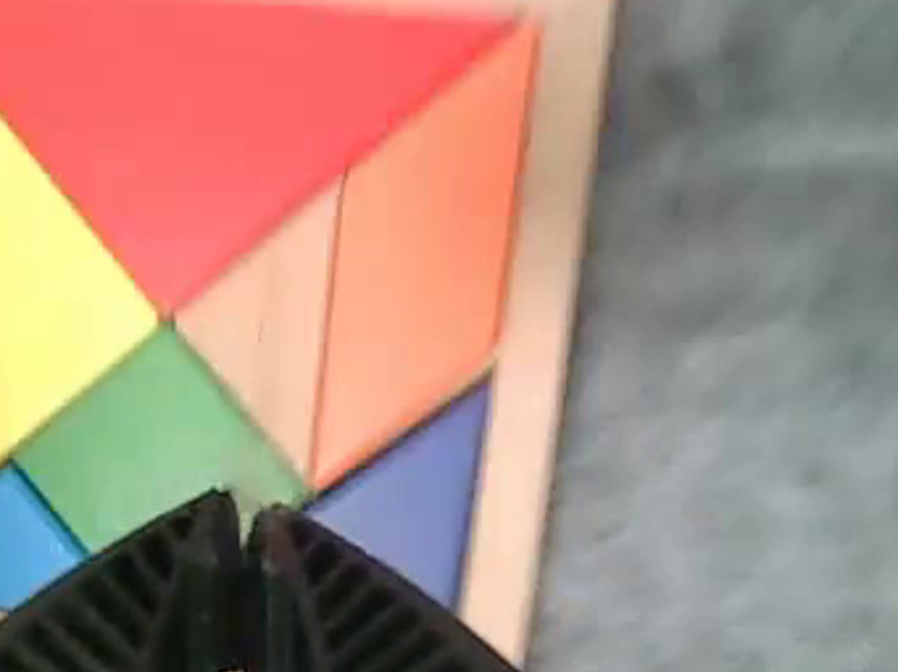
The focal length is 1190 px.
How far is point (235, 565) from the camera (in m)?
0.12
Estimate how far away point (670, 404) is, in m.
0.18
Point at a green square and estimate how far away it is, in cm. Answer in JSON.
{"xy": [154, 436], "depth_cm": 20.1}
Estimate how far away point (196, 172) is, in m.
0.19
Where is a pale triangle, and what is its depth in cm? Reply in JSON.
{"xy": [259, 317], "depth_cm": 19.3}
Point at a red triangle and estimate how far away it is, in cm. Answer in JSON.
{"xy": [188, 117], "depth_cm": 19.0}
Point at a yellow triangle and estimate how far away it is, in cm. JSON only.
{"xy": [1, 304], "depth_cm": 20.3}
